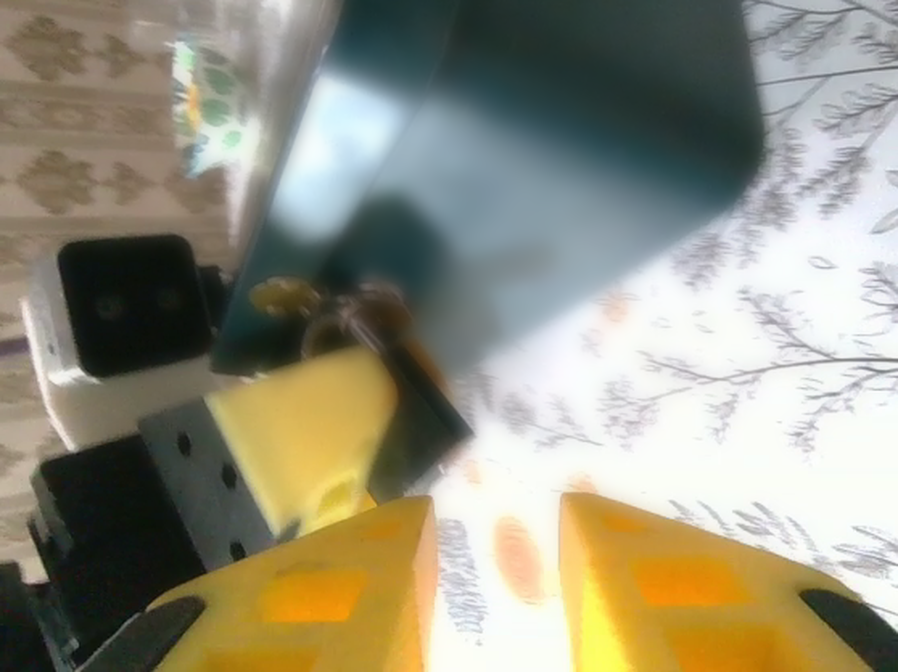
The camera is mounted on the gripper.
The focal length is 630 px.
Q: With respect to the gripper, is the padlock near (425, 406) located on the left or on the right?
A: left
